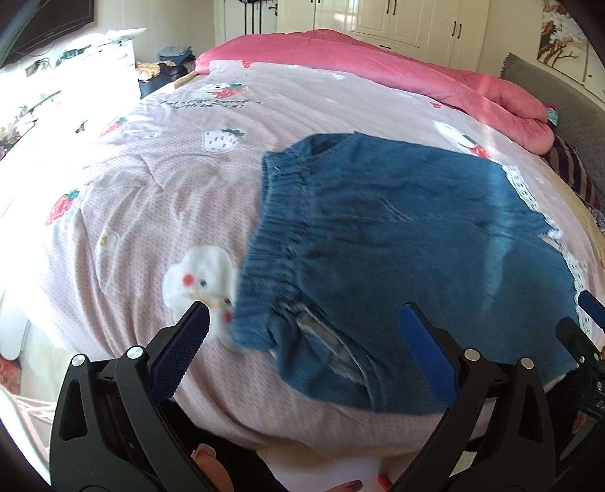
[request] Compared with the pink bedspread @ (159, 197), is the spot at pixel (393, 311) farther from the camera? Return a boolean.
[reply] False
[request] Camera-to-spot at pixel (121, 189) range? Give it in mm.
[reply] 222
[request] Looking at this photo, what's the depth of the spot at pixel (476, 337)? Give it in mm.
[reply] 139
